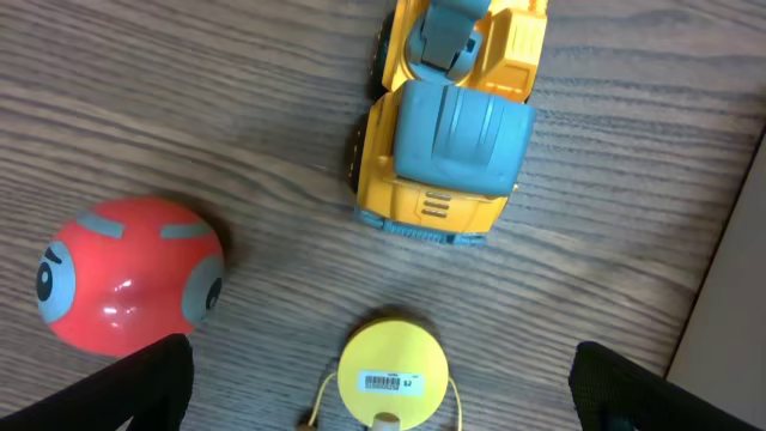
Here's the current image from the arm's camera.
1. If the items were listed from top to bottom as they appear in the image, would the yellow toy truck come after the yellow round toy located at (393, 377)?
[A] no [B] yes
[A]
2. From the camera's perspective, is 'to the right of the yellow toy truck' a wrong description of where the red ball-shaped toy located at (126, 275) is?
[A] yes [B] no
[A]
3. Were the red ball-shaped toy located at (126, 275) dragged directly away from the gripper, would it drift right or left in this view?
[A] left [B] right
[A]
